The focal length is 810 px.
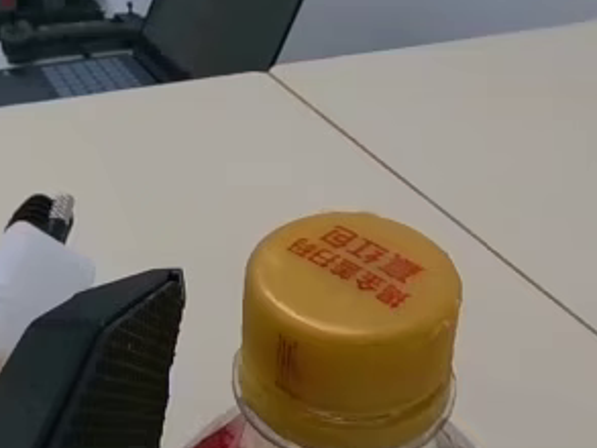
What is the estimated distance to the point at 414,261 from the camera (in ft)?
0.297

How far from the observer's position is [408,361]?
83mm

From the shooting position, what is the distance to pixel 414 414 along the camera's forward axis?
0.286 feet

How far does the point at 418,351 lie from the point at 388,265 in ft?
0.036

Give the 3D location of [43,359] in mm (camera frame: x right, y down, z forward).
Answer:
(-23, 13, 74)

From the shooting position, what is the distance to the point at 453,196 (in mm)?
458

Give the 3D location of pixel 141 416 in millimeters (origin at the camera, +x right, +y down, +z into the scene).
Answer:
(-16, 20, 85)

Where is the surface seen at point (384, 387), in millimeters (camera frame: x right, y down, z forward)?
(9, 18, 83)

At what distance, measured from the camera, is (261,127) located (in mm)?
534

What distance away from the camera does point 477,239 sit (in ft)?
1.380

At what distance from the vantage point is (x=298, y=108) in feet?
1.854

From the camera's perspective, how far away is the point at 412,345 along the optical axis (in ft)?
0.272

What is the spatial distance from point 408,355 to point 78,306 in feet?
0.115

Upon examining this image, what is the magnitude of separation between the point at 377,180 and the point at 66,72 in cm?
59.4

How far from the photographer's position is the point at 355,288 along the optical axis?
8.6 centimetres
